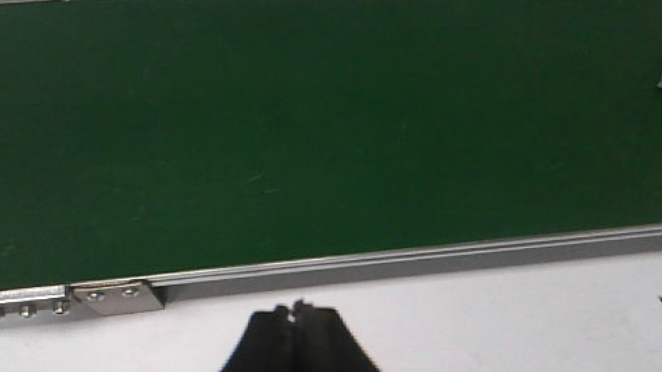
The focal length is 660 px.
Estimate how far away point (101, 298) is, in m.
0.316
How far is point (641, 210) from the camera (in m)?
0.321
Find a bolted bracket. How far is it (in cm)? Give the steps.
Location: (131, 295)
Opposite edges: (76, 300), (159, 294)
Apparent size = sqrt((159 - 76)^2 + (300 - 294)^2) = 83 px
True size ≈ 3.9 cm
Distance = focal length * true size / apparent size = 660 * 3.9 / 83 = 31.0 cm
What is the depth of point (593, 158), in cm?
32.9
